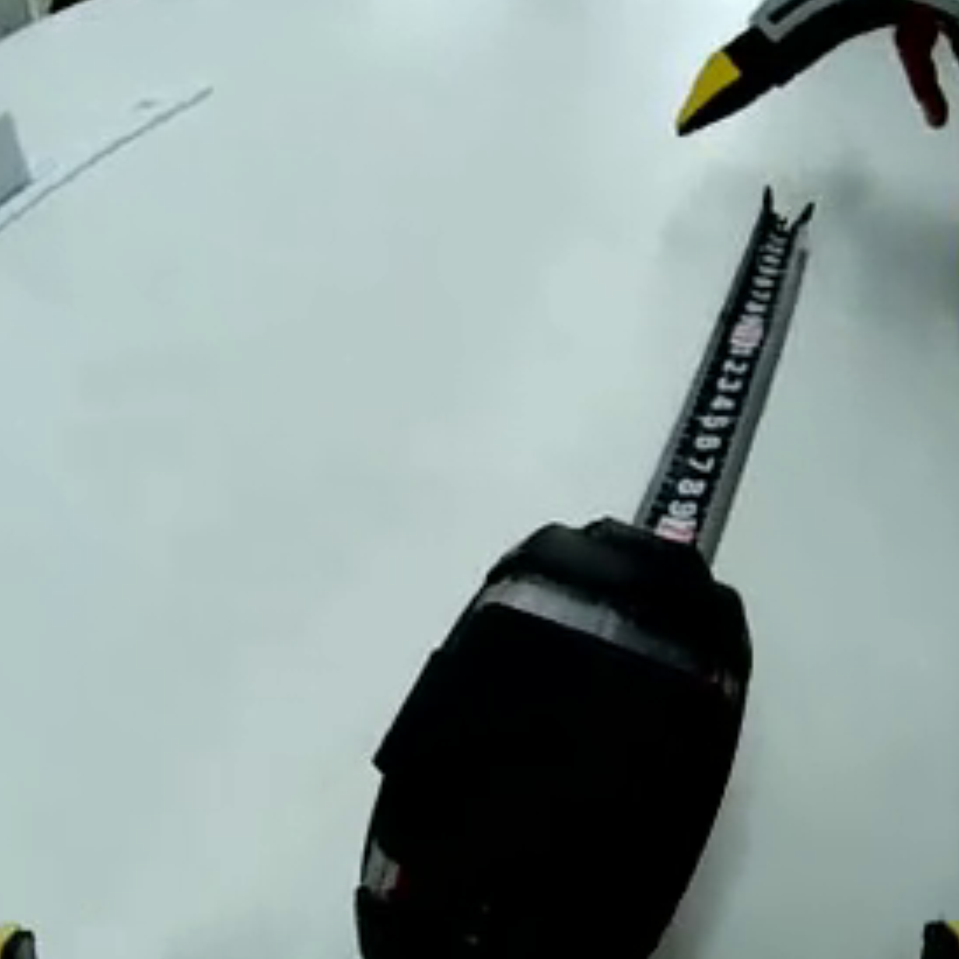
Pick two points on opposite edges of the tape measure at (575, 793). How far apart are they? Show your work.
True size ≈ 4.3 cm
Opposite edges: (403, 708), (700, 856)
Size in pixels = sqrt((700 - 403)^2 + (856 - 708)^2) = 332 px
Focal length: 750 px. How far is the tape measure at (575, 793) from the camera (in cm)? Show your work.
Distance = focal length * true size / size in pixels = 750 * 4.3 / 332 = 9.7 cm
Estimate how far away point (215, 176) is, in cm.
32.5
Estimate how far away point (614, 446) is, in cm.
23.0
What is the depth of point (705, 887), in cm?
15.9
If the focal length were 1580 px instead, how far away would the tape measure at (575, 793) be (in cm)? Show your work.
Distance = focal length * true size / size in pixels = 1580 * 4.3 / 332 = 20.5 cm
